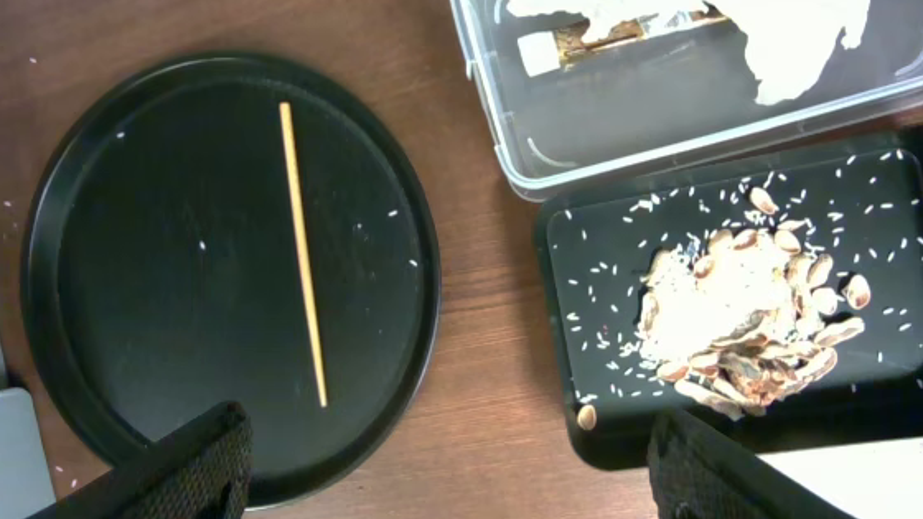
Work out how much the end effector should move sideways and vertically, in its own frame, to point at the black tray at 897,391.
Right 299 mm; down 170 mm.

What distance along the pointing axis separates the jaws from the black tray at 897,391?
210 mm.

